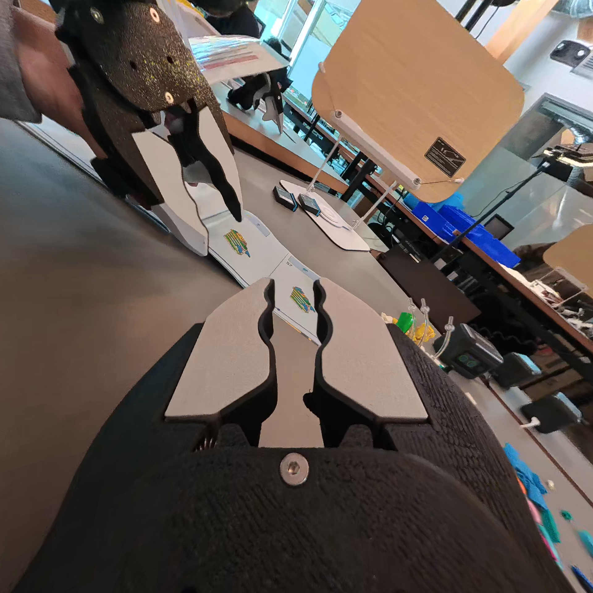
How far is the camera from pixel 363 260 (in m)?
0.518

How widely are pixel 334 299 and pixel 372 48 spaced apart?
55.1cm

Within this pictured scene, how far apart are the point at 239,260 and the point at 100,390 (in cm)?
16.1

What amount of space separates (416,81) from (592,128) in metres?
3.998

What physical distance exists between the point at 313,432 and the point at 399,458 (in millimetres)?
142

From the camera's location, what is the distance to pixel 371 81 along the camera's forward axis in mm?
444

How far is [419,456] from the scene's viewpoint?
0.055 m

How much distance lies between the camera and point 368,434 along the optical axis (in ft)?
0.194

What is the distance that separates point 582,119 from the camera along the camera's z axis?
8.891 feet

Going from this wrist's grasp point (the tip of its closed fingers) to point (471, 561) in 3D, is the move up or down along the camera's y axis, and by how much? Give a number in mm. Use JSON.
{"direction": "down", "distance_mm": 50}

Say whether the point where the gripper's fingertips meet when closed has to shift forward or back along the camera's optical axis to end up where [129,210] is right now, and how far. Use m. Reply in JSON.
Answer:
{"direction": "forward", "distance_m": 0.079}

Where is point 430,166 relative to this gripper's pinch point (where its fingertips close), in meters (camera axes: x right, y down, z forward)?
(0.258, -0.242, 0.333)

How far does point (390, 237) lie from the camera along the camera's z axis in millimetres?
2494

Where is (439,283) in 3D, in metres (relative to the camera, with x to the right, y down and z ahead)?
(0.344, -0.032, 0.599)

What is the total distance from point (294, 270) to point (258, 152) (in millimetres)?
435

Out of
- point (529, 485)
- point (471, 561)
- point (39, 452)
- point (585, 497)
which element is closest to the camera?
point (471, 561)

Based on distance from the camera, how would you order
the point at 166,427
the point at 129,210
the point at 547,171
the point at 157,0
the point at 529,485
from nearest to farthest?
the point at 166,427, the point at 129,210, the point at 529,485, the point at 157,0, the point at 547,171

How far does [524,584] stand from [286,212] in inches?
17.92

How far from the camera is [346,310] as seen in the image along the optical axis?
101 mm

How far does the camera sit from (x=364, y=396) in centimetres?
6.8

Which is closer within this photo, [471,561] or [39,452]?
[471,561]

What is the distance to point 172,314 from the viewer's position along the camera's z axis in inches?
6.96

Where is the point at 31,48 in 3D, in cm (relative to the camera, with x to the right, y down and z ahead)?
(-15.2, -14.2, 14.2)

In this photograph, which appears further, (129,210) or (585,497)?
(585,497)

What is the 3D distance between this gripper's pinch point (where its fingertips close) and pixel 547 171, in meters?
1.824

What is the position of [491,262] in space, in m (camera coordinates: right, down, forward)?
(1.104, -0.195, 1.408)

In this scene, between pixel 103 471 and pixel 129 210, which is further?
pixel 129 210
